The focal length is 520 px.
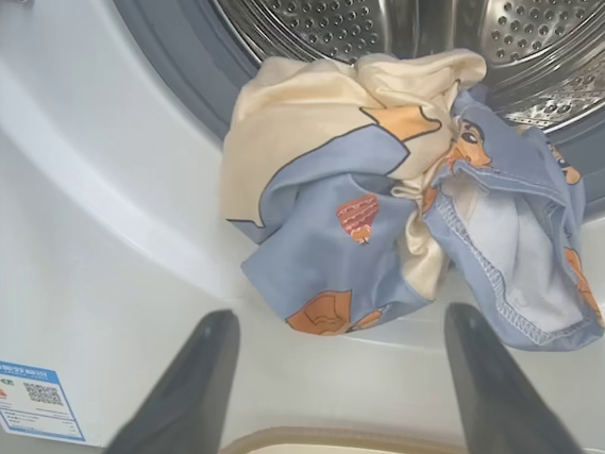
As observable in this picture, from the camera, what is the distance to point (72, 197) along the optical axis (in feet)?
1.053

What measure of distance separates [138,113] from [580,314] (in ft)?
0.836

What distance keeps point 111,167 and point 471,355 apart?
10.82 inches

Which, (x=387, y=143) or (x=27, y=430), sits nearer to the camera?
(x=387, y=143)

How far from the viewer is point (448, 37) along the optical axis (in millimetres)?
583

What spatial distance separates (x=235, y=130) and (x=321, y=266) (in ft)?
0.261

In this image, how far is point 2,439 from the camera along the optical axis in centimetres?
50.7

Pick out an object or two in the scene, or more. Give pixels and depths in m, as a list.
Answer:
- blue label [27,397]: 0.475 m
- garment [410,197]: 0.250 m

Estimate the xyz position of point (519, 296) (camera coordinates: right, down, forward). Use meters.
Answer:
(0.105, 0.033, 0.244)

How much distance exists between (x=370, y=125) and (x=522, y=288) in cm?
10.6

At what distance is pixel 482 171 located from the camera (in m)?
0.235

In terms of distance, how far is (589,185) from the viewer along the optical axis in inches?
10.81

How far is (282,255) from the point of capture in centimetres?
24.4

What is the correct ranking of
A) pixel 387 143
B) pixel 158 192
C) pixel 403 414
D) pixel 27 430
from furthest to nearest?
pixel 27 430, pixel 403 414, pixel 158 192, pixel 387 143

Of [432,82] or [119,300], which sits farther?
[119,300]

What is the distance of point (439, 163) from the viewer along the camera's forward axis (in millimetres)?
248

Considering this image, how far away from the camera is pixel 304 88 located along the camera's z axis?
0.839ft

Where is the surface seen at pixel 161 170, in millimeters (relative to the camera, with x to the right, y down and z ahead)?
(-82, -32, 318)
